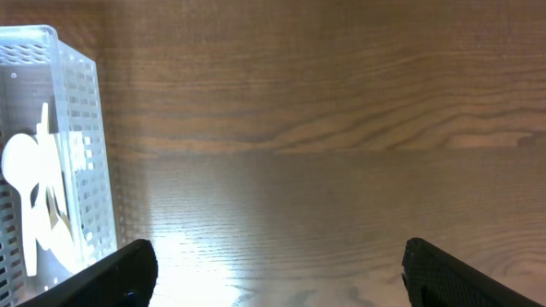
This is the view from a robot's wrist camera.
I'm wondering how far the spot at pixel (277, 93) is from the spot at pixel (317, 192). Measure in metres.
0.133 metres.

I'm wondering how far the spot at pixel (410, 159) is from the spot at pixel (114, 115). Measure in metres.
0.369 metres.

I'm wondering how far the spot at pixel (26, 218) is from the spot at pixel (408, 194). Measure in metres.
0.462 metres.

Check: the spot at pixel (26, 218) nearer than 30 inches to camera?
Yes.

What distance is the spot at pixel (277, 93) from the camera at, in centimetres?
36.4 centimetres.

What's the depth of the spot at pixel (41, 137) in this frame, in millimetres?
340 millimetres.

